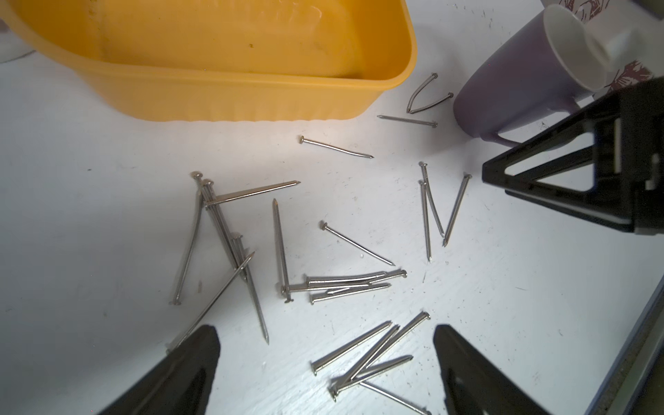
the storage box located at (233, 93) / the surface at (440, 80) distance ... 258 millimetres.
closer to viewer the surface at (464, 46) vs the nails located at (344, 287) ... The nails located at (344, 287).
additional distance the purple mug located at (510, 86) beyond the storage box located at (233, 93) ... 71 millimetres.
farther from lens, the surface at (73, 295) or the surface at (381, 264) ... The surface at (381, 264).
real distance the purple mug located at (510, 86) to the surface at (73, 295) ... 366 millimetres.
depth reading for the surface at (447, 287) ... 226 millimetres.
direct distance the nails located at (344, 287)–the surface at (464, 46) ... 349 millimetres.
